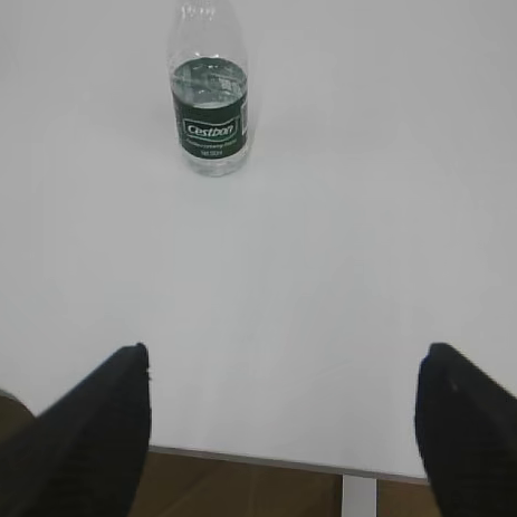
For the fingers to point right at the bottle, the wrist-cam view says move up.
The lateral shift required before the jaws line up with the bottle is 4.2 centimeters left.
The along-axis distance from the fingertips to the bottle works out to 28.5 centimeters.
